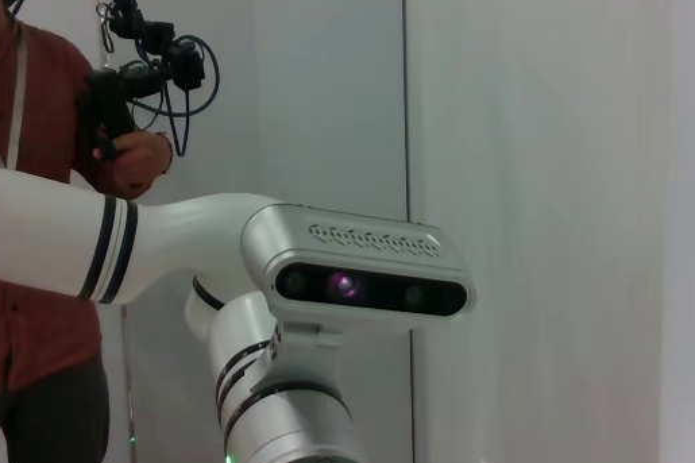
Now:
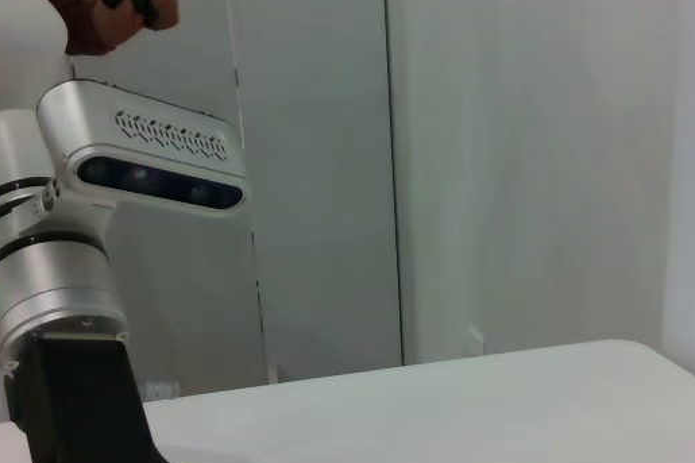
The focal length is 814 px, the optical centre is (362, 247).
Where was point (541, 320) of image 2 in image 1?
[550, 457]
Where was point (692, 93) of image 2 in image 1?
[676, 259]
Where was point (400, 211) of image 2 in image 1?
[414, 342]
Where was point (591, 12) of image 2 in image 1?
[591, 175]
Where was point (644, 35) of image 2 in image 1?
[638, 199]
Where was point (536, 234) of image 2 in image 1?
[544, 372]
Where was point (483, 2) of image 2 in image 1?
[494, 156]
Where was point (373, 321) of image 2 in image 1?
[385, 451]
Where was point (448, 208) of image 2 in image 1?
[461, 343]
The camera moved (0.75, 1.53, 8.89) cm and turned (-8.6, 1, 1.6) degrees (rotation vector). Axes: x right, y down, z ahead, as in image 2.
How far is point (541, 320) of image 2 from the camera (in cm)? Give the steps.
Match in image 1: (550, 457)
Lens distortion: small
Corrected for the turn = (550, 457) rotated by (8.6, -1, -1.6) degrees = (534, 325)
Disparity in x = 534 − 541 = -7 px, too small to triangulate
Depth by eye ≈ 124.8 cm
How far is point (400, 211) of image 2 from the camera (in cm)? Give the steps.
Match in image 1: (414, 342)
Lens distortion: small
Corrected for the turn = (414, 342) rotated by (8.6, -1, -1.6) degrees = (400, 218)
Disparity in y = 218 − 211 = 7 px, too small to triangulate
Depth by eye ≈ 192.9 cm
